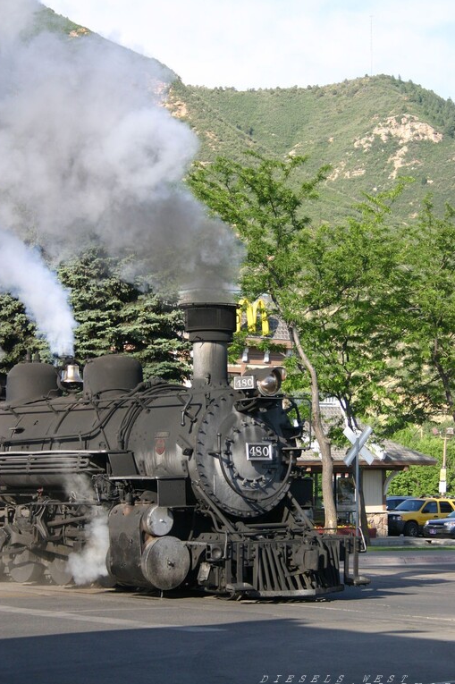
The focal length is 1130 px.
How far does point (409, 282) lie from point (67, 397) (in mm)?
16095

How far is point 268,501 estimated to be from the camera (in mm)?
15598

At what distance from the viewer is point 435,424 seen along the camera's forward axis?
1363 inches

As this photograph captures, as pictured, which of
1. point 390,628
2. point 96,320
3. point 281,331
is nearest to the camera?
point 390,628

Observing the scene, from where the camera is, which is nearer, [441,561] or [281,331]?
[441,561]

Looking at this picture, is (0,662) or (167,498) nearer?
(0,662)

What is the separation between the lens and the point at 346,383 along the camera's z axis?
3147 centimetres

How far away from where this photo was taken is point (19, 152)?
18793 millimetres

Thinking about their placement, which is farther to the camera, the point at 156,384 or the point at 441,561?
the point at 441,561

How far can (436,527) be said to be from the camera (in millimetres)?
43727

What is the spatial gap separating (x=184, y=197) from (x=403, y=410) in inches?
691

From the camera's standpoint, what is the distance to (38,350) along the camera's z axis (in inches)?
1216

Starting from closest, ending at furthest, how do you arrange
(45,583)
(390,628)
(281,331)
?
(390,628), (45,583), (281,331)

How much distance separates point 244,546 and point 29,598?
3.05 m

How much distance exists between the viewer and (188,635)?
11.1 m

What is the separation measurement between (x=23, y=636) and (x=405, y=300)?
23.1m

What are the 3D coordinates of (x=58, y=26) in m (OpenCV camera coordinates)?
(-2.72, -5.08, 18.12)

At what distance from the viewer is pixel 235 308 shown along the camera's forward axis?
16.2m

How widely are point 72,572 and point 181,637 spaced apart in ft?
19.7

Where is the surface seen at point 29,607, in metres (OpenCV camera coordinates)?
(-2.43, 3.26, 13.84)

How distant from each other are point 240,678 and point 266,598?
21.5ft

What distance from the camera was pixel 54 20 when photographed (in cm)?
1766

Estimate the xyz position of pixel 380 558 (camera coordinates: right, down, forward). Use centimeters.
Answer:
(366, 517, 2694)
